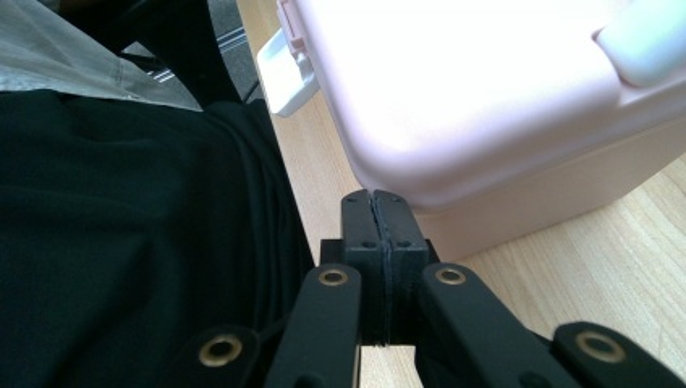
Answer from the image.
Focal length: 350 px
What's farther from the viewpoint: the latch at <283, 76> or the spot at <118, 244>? The spot at <118, 244>.
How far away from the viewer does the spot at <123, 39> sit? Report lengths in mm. 326 mm.
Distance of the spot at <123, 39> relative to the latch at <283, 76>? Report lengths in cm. 25.0 cm.
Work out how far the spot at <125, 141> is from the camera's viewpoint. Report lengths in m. 0.245 m.
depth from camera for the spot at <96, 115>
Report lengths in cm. 25.4 cm.
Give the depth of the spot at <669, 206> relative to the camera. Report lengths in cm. 20.8 cm.
